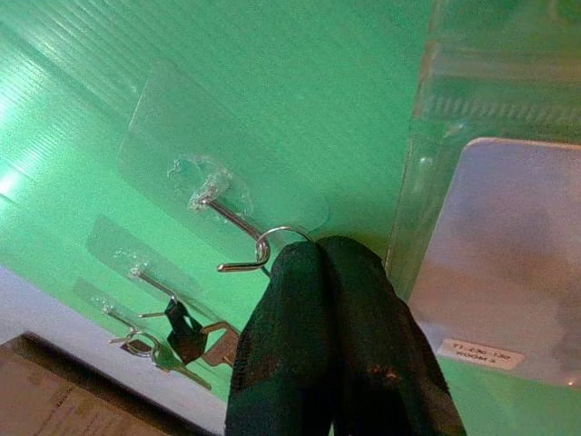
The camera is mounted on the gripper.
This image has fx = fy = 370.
Q: Who is nearer to the camera, the spot at [125, 267] or the spot at [497, 213]?
A: spot at [497, 213]
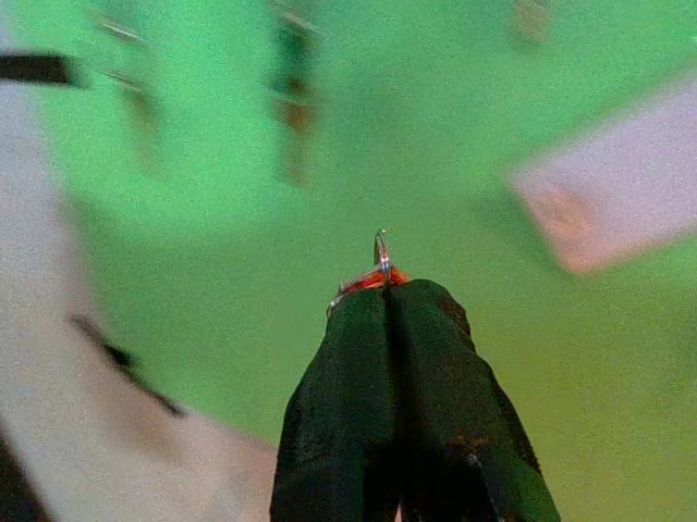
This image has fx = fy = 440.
Q: Who is nearer to the camera, the spot at [309, 431] or the spot at [379, 274]?
A: spot at [309, 431]
